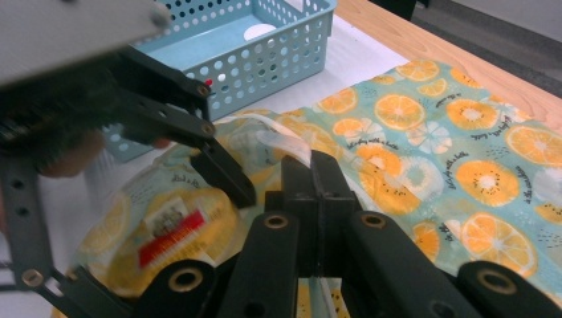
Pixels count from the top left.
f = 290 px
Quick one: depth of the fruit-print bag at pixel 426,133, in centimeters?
About 28.9 cm.
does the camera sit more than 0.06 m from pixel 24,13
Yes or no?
Yes
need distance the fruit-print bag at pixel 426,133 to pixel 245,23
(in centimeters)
I'd say 32.3 cm.
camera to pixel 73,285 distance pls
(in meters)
Its depth is about 0.106 m.
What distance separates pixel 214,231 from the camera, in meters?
Its depth is about 0.128 m.
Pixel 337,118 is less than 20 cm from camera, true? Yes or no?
No
